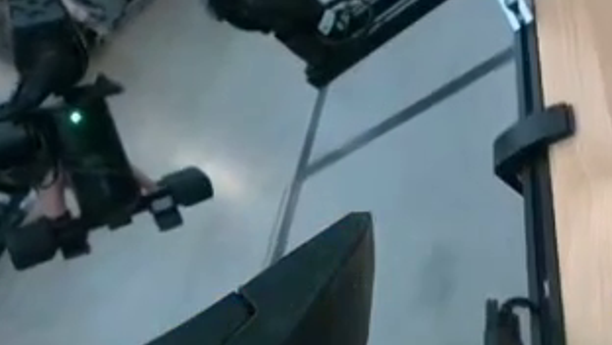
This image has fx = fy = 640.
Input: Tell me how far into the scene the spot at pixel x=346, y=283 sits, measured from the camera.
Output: Around 85 millimeters.
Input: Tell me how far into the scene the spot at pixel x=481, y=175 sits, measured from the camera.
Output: Around 1753 millimeters.
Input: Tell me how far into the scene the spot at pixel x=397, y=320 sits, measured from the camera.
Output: Around 1717 millimeters.
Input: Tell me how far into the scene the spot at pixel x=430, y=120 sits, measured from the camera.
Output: Around 2105 millimeters.
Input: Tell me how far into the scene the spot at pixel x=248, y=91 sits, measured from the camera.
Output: Around 3709 millimeters.
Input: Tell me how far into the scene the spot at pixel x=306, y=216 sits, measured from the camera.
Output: Around 2410 millimeters.
